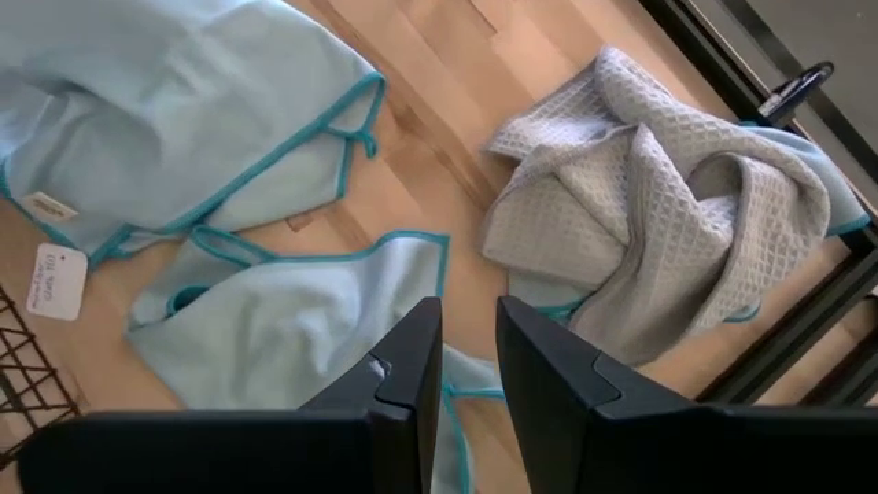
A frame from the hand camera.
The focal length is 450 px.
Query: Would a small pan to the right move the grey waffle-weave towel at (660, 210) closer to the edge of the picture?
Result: No.
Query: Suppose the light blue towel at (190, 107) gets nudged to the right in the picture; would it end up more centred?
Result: Yes.
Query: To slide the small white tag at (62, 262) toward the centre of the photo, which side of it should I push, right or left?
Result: Left.
